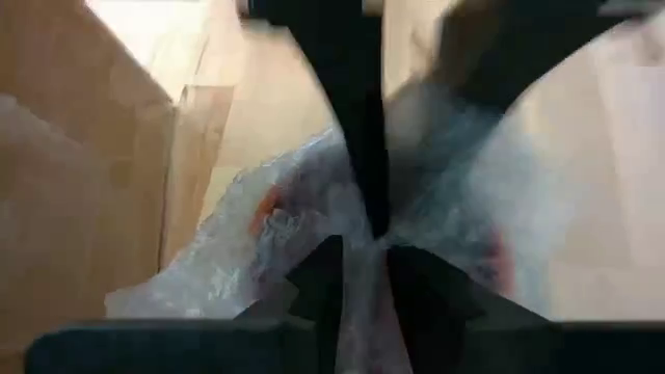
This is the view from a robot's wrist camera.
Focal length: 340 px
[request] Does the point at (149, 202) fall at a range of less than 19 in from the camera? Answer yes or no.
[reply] yes
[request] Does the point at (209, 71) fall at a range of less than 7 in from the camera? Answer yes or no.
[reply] no
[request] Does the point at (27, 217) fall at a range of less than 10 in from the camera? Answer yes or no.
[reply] yes
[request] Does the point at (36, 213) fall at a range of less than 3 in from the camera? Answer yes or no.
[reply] no
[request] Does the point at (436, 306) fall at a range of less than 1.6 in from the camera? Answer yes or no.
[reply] no
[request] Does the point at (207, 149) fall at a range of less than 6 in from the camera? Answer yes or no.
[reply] no
